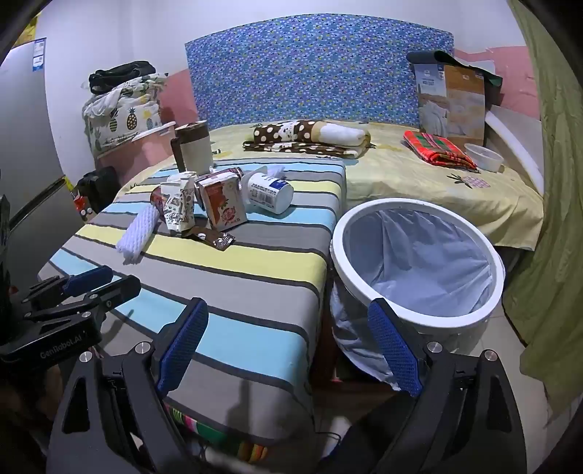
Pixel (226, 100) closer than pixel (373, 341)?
no

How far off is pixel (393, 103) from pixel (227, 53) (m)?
Looks like 1.208 m.

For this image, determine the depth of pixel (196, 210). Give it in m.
Maybe 0.377 m.

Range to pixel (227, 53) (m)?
1.138 m from the camera.

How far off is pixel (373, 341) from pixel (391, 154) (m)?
My estimate is 0.790 m.

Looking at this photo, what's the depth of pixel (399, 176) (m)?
Roughly 0.603 m.

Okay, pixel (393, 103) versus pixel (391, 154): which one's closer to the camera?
Pixel (391, 154) is closer to the camera.

